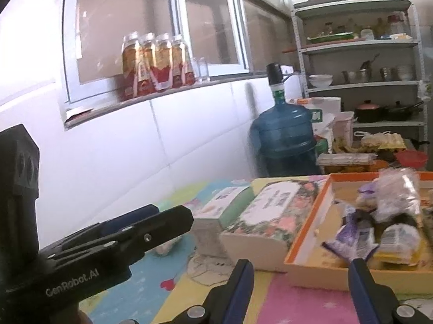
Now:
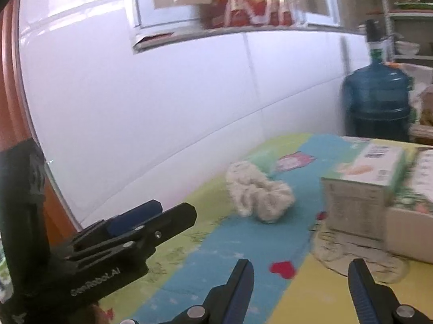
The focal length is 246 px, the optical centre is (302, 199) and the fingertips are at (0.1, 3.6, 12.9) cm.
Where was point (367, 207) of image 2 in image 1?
[213, 235]
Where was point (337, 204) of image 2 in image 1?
[197, 236]
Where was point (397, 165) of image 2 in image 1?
[235, 202]
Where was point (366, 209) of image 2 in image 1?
[213, 237]
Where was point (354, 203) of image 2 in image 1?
[205, 233]
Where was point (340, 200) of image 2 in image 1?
[196, 233]
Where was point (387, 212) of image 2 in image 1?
[220, 237]
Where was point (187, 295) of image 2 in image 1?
[111, 310]
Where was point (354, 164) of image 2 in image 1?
[206, 205]
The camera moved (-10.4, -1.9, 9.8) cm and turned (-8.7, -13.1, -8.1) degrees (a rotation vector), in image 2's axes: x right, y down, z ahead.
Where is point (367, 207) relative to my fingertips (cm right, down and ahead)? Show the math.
In image 1: (213, 235)
Lens distortion: too large to triangulate
Estimated depth ≈ 21.8 cm
Right of the camera ≈ 5.9 cm
Down from the camera ≈ 0.8 cm
From the fingertips = (right, down, depth) − fingertips = (5.9, 0.8, 21.8) − (0.1, 3.6, 12.9) = (5.8, -2.8, 8.9) cm
Between the fingers? no
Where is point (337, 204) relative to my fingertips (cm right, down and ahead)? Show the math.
In image 1: (197, 236)
Lens distortion: too large to triangulate
Estimated depth ≈ 23.6 cm
Right of the camera = (x − centre x) × depth ÷ focal length = (337 − 302) × 23.6 ÷ 246 = 3.4 cm
Down from the camera = (y − centre y) × depth ÷ focal length = (204 − 199) × 23.6 ÷ 246 = 0.5 cm
From the fingertips = (right, down, depth) − fingertips = (3.4, 0.5, 23.6) − (0.1, 3.6, 12.9) = (3.3, -3.1, 10.7) cm
Between the fingers? no
